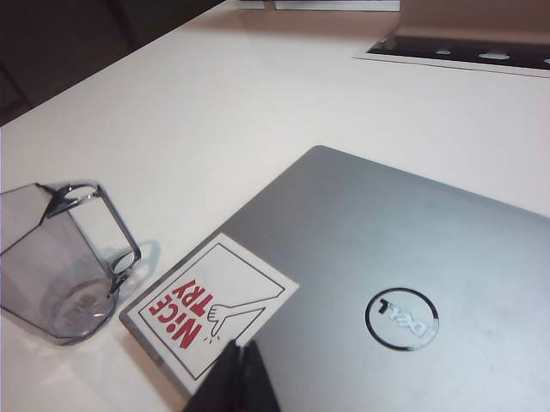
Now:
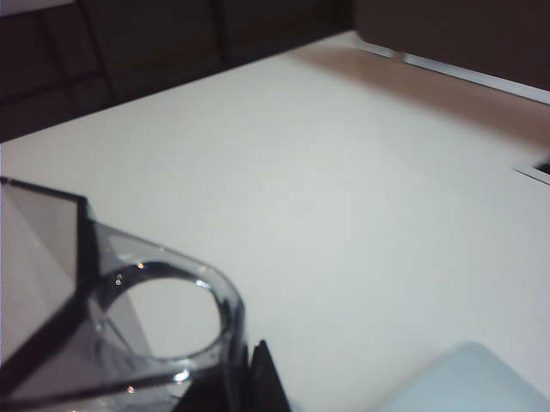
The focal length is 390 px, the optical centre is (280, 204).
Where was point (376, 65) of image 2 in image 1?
[255, 17]
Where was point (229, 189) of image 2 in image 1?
[152, 128]
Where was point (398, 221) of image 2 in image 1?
[275, 110]
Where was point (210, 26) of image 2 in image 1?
[113, 29]
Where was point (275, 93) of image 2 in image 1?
[176, 58]
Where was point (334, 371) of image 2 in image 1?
[239, 196]
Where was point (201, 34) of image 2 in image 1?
[106, 39]
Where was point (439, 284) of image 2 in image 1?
[302, 135]
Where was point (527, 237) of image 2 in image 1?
[357, 93]
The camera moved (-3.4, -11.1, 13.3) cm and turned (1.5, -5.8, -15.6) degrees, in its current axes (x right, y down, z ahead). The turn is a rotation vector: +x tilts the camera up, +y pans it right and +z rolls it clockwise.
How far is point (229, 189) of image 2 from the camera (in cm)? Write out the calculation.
Match in image 1: (152, 128)
Lens distortion: small
Corrected for the turn = (152, 128) rotated by (-1.5, 5.8, 15.6) degrees = (217, 115)
Disparity in y = 115 − 189 = -74 px
Pixels from centre = 115 − 204 = -89 px
Depth = (focal length × move down − pixels from centre × move ahead) / disparity = (390 × (-11.1) − (-89) × 13.3) / (-74) = (-4329 − (-1183.7)) / (-74) = -3145.3 / (-74) = 42.5 cm
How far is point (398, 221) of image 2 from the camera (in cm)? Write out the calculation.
Match in image 1: (275, 110)
Lens distortion: small
Corrected for the turn = (275, 110) rotated by (-1.5, 5.8, 15.6) degrees = (338, 127)
Disparity in y = 127 − 221 = -94 px
Pixels from centre = 127 − 204 = -77 px
Depth = (focal length × move down − pixels from centre × move ahead) / disparity = (390 × (-11.1) − (-77) × 13.3) / (-94) = (-4329 − (-1024.1)) / (-94) = -3304.9 / (-94) = 35.2 cm
